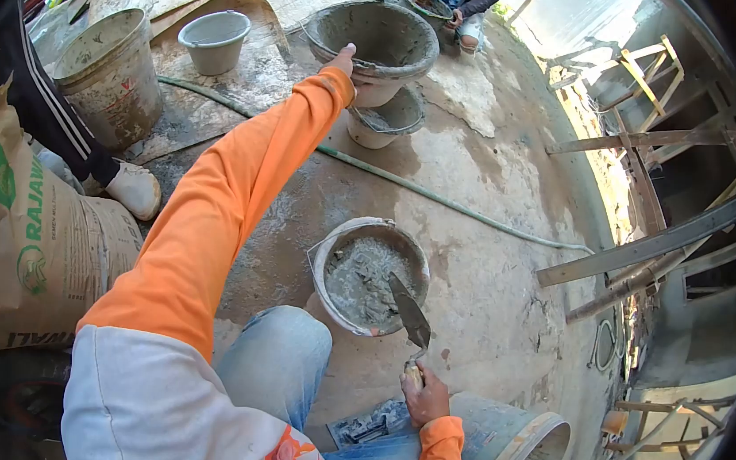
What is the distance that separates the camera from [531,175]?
3.789 feet

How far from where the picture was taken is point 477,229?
0.92m

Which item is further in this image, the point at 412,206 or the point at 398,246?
the point at 412,206

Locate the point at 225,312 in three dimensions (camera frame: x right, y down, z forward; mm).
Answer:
(-348, 200, 579)

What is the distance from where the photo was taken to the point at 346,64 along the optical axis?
36.4 centimetres

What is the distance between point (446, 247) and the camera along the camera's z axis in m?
0.85

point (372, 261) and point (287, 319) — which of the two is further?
point (372, 261)

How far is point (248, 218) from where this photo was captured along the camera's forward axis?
25.6 centimetres

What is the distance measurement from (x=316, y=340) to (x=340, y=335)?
35.6 cm

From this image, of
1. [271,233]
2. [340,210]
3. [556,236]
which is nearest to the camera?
[271,233]

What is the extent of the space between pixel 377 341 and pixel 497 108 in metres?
1.29

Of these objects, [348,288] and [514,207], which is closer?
[348,288]

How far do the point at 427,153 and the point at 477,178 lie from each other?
0.23 meters

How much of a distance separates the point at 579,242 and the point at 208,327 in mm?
1676

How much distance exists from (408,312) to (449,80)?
45.87 inches

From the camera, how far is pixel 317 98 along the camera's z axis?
0.33 m

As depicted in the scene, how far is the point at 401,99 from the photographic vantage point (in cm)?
82.6

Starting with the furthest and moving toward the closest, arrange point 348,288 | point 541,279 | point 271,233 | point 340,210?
point 541,279 > point 340,210 > point 271,233 > point 348,288

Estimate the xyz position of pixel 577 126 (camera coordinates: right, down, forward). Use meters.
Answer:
(1.955, -0.980, 1.836)

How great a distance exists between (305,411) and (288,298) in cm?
36.6

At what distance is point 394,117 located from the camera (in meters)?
0.87

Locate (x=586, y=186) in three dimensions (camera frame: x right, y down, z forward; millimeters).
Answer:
(1705, -358, 1584)

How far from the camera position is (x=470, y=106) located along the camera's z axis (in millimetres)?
1134
